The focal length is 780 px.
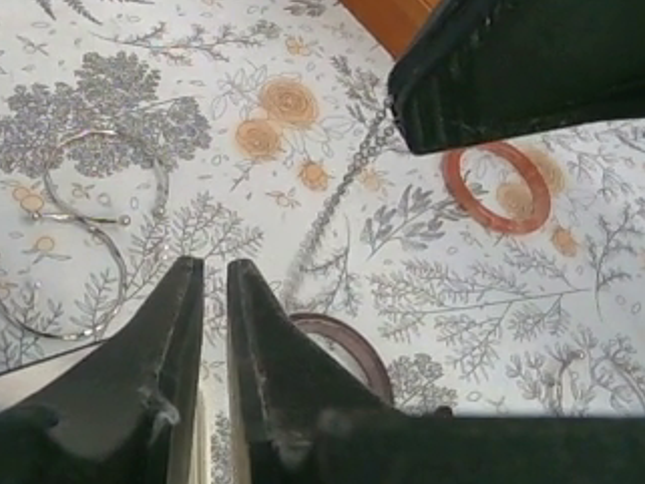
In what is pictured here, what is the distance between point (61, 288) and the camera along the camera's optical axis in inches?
14.15

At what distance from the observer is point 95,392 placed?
8.4 centimetres

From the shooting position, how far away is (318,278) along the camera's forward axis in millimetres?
427

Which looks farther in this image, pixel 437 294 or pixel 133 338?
pixel 437 294

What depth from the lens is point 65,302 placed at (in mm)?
357

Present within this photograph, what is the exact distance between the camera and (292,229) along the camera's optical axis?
0.436m

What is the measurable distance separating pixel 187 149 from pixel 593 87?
0.331 m

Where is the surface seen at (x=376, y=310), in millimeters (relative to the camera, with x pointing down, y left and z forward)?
(36, -28, 431)

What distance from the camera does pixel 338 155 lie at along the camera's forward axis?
480 millimetres

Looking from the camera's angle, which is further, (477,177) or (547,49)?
(477,177)

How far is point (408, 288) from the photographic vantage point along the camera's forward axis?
448 millimetres

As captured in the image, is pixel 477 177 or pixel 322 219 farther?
pixel 477 177

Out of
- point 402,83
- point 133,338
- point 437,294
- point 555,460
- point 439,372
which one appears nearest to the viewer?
point 555,460

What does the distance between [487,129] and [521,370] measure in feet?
1.132

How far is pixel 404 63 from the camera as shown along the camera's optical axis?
0.127 m

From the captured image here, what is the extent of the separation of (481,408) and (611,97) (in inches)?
12.69

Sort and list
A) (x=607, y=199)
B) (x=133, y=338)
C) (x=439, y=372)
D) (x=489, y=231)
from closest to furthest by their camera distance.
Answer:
(x=133, y=338) → (x=439, y=372) → (x=489, y=231) → (x=607, y=199)

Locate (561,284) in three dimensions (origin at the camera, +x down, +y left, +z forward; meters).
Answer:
(0.025, -0.144, 0.501)

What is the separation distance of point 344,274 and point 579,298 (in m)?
0.159

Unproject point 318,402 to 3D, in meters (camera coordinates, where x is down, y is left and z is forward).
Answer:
(0.017, 0.001, 0.085)

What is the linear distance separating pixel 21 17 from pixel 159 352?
0.397 meters

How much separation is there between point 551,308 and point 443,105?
15.13 inches

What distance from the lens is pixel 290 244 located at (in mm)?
430
